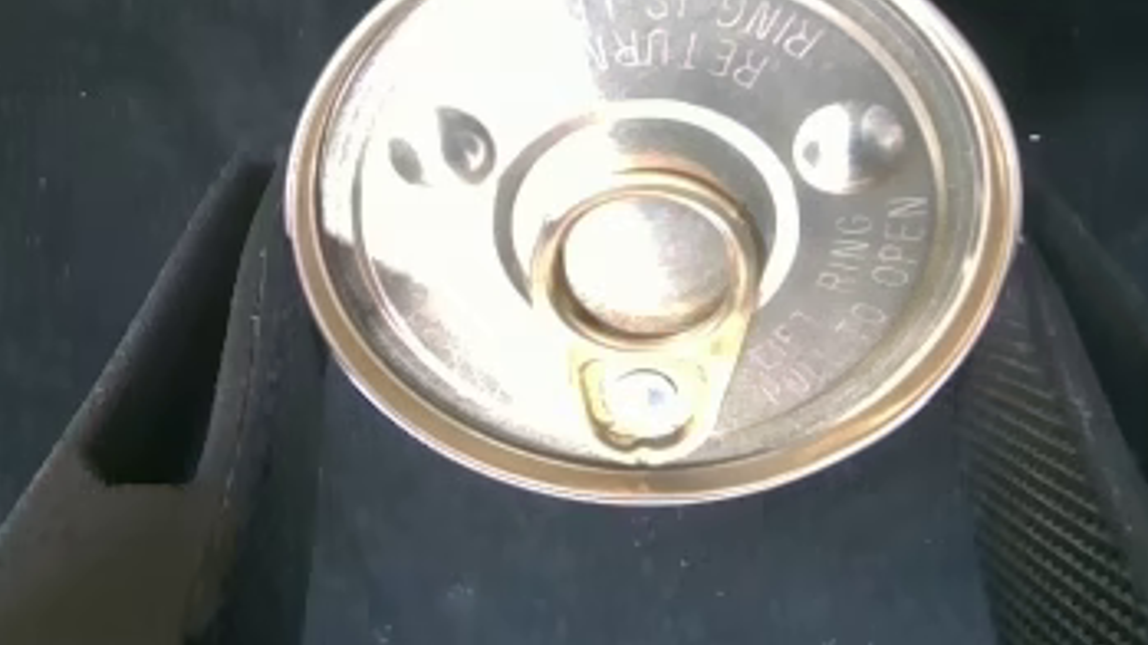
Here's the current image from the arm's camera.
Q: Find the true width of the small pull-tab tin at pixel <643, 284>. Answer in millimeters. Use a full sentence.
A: Edge to edge, the small pull-tab tin at pixel <643, 284> spans 22mm.
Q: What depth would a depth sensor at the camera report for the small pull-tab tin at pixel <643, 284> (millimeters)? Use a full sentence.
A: The distance from the camera to the small pull-tab tin at pixel <643, 284> is 101mm.
